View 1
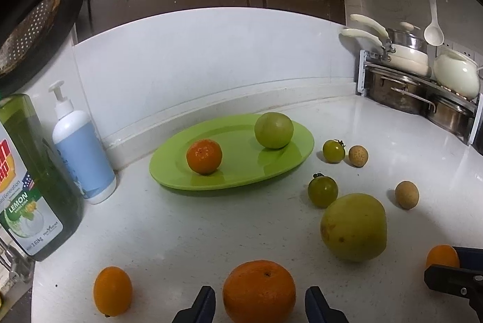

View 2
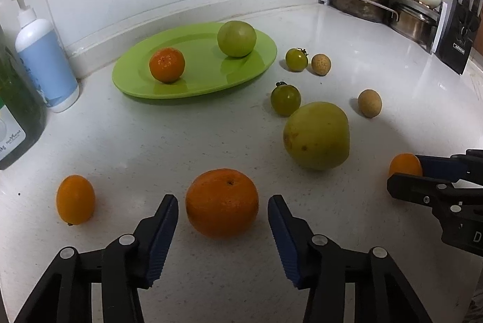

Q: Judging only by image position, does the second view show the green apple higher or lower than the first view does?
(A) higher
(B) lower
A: (A) higher
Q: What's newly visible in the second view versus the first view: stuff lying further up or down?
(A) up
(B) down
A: (B) down
